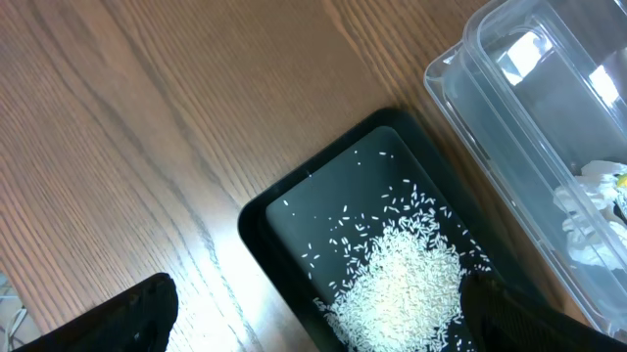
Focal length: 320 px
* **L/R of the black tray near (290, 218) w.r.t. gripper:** left
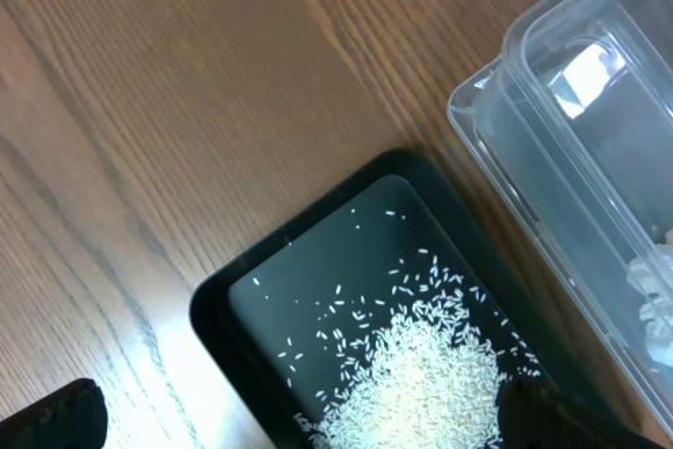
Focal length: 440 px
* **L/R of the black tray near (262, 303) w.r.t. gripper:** left
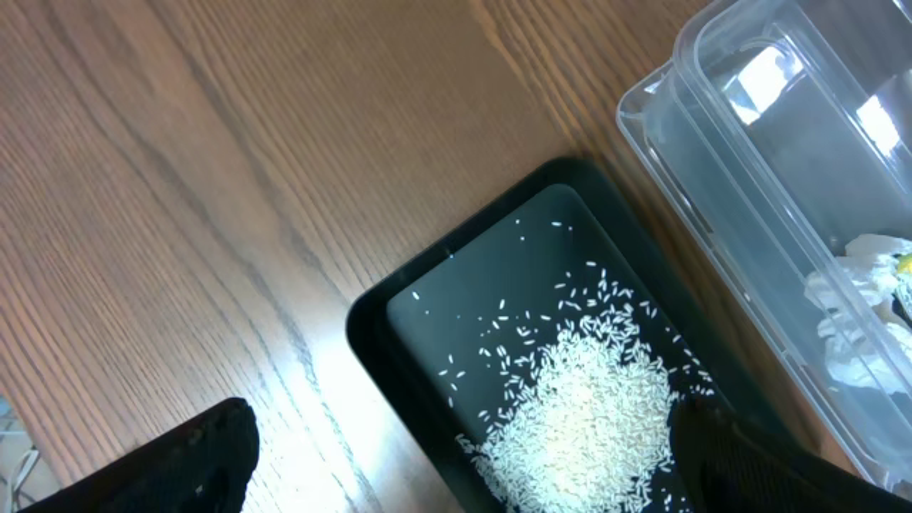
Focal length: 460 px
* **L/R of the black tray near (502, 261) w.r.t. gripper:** right
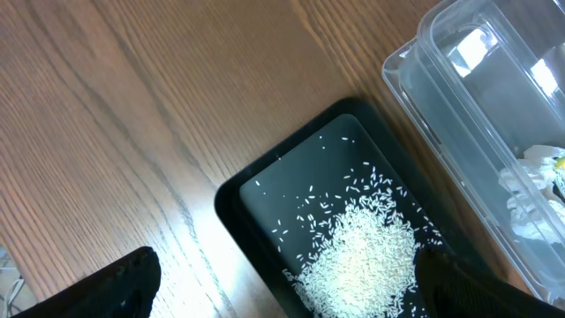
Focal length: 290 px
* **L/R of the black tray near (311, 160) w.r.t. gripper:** right
